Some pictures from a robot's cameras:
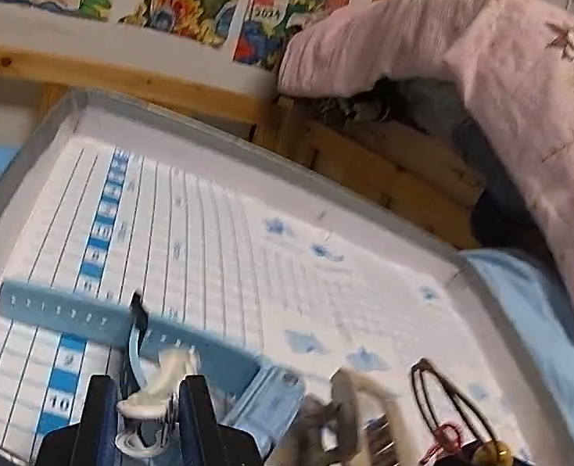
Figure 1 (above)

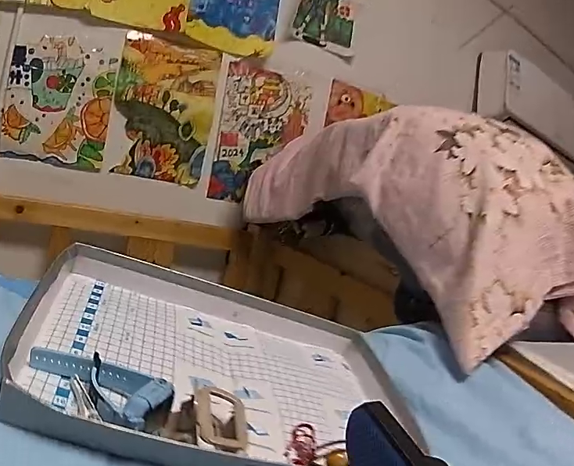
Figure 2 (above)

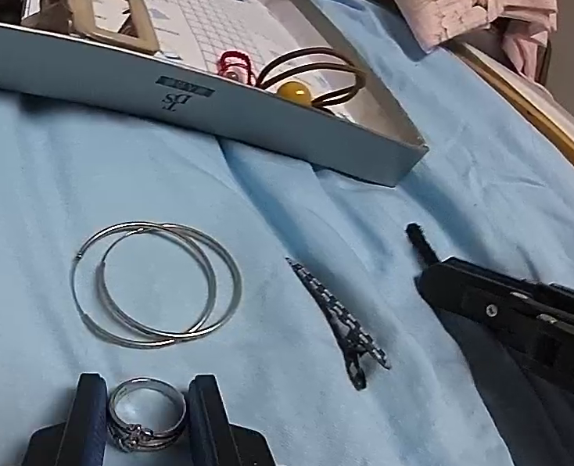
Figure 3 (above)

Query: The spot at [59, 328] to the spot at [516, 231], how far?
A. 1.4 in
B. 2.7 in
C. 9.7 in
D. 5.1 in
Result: C.
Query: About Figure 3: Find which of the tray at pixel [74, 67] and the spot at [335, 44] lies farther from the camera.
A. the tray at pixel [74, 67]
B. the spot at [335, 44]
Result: B.
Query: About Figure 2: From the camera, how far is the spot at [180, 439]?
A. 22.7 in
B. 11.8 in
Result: B.
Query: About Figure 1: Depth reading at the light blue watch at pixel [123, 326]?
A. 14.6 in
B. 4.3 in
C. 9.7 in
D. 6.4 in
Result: D.
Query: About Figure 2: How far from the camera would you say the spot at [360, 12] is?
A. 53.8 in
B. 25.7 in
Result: A.
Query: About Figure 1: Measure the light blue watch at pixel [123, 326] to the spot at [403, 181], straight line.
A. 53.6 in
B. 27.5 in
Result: B.
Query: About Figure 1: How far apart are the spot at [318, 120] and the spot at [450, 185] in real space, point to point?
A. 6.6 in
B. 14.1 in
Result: B.
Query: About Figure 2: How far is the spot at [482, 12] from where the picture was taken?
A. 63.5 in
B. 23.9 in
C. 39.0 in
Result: A.
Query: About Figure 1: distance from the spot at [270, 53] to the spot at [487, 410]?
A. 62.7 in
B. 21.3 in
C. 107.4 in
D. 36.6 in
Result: D.
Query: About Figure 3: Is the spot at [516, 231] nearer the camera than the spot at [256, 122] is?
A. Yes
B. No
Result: B.
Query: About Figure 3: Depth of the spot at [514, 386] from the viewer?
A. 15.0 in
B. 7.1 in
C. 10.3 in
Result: B.
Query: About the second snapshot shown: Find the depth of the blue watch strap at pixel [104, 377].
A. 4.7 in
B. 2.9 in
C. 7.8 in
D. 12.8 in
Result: D.
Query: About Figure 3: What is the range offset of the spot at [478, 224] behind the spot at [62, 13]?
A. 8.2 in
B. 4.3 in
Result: B.
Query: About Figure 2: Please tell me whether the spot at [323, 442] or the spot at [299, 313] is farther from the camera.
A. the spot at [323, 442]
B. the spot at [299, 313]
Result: B.
